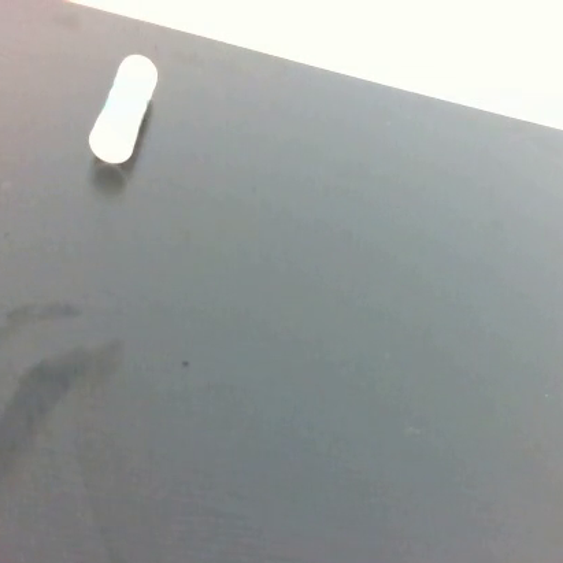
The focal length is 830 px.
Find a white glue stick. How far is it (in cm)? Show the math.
Pixel: (123, 108)
Edges: (103, 106), (146, 120)
Size in the image = √((146 − 103)² + (120 − 106)²) = 45 px
Actual size ≈ 2.3 cm
Depth = focal length × actual size / size in the image = 830 × 2.3 / 45 = 42.4 cm
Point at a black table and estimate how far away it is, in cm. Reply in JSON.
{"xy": [347, 358], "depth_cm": 35.2}
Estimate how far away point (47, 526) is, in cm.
25.5
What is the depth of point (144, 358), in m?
0.320
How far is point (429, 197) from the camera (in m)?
0.483
